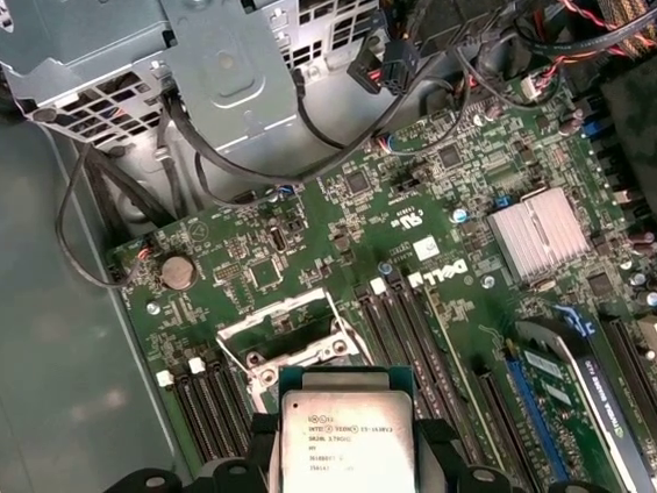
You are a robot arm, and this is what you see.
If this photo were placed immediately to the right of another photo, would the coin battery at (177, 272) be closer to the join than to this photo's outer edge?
Yes.
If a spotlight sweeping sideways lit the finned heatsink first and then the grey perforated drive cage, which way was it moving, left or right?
Left.
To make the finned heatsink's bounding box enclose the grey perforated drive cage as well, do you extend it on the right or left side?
Left.
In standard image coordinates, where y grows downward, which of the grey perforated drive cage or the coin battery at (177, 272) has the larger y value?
The coin battery.
